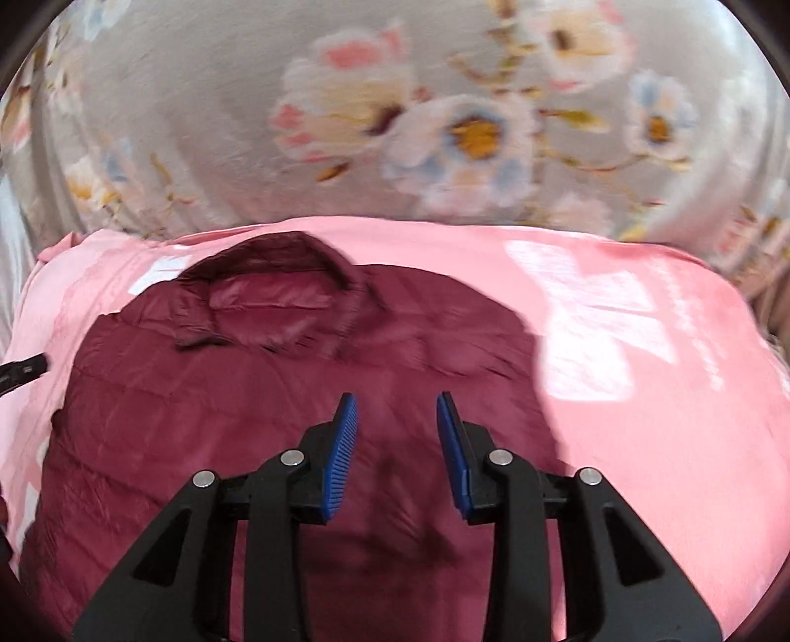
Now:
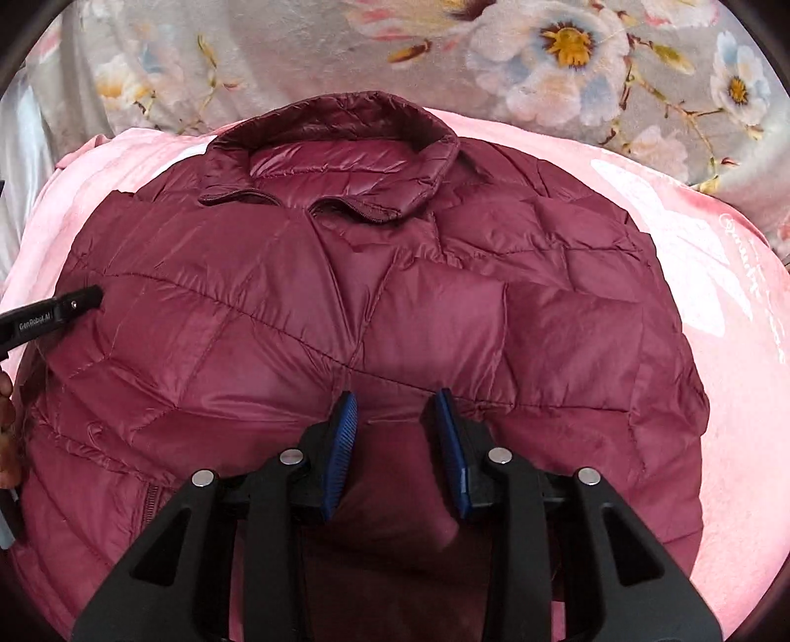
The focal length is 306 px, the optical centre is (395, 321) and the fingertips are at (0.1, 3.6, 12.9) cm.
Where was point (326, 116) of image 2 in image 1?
[264, 253]
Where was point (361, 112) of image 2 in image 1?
[291, 249]
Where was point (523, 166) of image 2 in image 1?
[421, 290]
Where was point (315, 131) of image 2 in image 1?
[257, 265]
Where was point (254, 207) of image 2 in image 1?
[218, 347]
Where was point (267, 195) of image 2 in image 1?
[227, 337]
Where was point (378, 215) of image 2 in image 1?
[313, 352]
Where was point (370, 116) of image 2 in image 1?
[299, 252]
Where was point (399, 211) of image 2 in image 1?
[327, 351]
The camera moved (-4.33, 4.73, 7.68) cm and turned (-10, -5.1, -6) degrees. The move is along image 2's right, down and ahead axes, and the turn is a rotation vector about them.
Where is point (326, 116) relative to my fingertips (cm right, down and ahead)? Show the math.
In image 1: (264, 253)
Lens distortion: too large to triangulate
Depth by eye ≈ 23.7 cm
Right of the camera ≈ -6.6 cm
Down from the camera ≈ -19.5 cm
Offset = (right, down, depth) - fingertips = (-6.6, -19.5, 23.7) - (0.1, 3.6, 12.9) = (-6.7, -23.1, 10.8) cm
If I closed now, would that point be between the fingertips? no
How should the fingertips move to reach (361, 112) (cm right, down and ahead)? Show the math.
In image 1: (291, 249)
Lens distortion: too large to triangulate
Depth by eye ≈ 23.1 cm
Right of the camera ≈ -3.1 cm
Down from the camera ≈ -19.2 cm
Offset = (right, down, depth) - fingertips = (-3.1, -19.2, 23.1) - (0.1, 3.6, 12.9) = (-3.2, -22.8, 10.2) cm
If I closed now, would that point be between the fingertips? no
